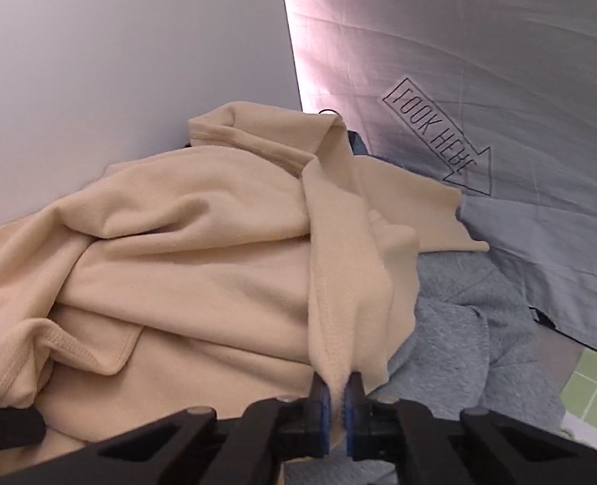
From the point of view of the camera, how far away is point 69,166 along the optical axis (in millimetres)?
294

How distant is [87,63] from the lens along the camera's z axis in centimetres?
27.8

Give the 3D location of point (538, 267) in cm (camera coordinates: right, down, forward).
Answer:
(22.3, 2.0, 33.3)

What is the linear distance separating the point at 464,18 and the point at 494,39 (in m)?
0.03

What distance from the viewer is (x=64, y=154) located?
288 mm

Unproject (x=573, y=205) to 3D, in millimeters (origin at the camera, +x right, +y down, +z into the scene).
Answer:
(241, -39, 302)

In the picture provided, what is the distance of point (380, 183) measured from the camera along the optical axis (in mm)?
324

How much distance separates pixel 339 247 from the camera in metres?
0.18

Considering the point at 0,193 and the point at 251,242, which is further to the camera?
the point at 0,193

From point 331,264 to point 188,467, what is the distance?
0.12 m

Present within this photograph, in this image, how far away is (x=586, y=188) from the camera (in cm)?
28.5

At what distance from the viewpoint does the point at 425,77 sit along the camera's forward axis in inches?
13.84

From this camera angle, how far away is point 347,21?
36.5 centimetres

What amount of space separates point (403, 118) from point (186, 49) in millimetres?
221

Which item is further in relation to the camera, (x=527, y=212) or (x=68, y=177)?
(x=527, y=212)

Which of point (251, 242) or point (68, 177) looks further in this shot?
point (68, 177)

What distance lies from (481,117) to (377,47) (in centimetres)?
12.1
